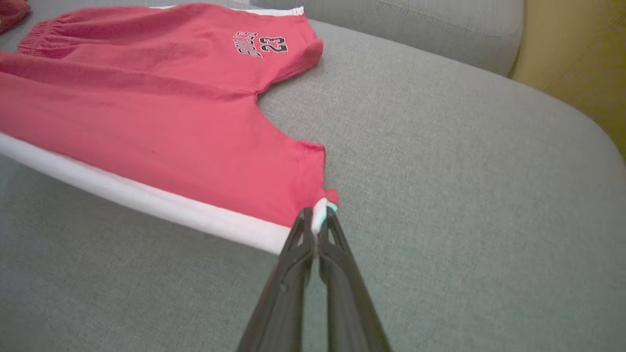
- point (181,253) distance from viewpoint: 192mm.
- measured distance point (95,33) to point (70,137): 145mm.
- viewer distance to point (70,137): 181mm.
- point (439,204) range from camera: 217mm.
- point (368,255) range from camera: 196mm.
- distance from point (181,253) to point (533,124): 396mm.
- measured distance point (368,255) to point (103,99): 270mm.
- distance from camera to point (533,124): 275mm.
